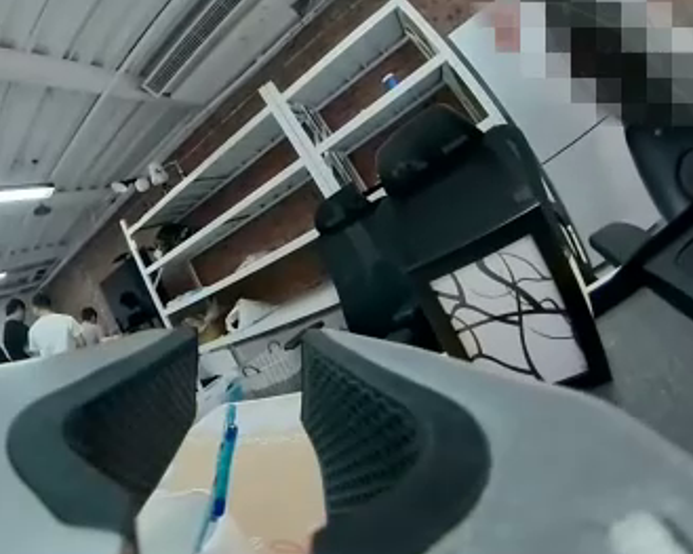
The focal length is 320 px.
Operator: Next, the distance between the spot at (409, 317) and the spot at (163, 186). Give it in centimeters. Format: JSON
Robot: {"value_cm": 245.4}
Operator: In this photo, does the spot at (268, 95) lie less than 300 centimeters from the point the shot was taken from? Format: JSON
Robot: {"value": true}
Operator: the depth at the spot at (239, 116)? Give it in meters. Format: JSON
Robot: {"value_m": 2.487}
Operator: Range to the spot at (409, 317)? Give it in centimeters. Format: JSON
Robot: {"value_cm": 106.2}
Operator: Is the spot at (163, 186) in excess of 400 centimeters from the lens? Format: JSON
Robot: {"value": false}
